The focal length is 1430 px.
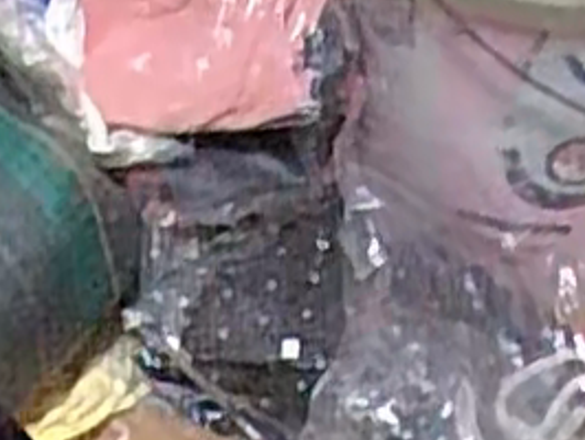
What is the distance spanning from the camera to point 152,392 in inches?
39.19

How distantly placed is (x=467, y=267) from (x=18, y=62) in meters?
0.321

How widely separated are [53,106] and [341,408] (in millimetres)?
305

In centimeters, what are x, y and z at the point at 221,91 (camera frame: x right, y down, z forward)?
(-5.0, -9.0, 100.7)

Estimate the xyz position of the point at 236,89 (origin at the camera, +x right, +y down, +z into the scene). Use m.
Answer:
(-0.039, -0.091, 0.997)

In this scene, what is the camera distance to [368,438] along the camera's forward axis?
85.1 centimetres

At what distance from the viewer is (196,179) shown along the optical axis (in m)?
1.022

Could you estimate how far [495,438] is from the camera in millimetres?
881

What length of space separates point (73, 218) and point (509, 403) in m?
0.303

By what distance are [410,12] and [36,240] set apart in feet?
0.907

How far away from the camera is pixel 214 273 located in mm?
985

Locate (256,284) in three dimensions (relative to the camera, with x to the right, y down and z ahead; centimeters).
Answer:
(-2.4, 4.2, 94.5)

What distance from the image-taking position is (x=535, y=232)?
96.5 cm

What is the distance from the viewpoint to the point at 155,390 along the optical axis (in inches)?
39.14

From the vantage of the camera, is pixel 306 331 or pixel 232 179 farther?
pixel 232 179

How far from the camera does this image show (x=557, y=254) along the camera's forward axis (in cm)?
97.4

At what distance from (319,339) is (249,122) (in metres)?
0.177

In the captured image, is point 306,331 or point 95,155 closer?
point 306,331

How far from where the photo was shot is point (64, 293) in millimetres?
938

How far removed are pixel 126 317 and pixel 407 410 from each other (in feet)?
0.710
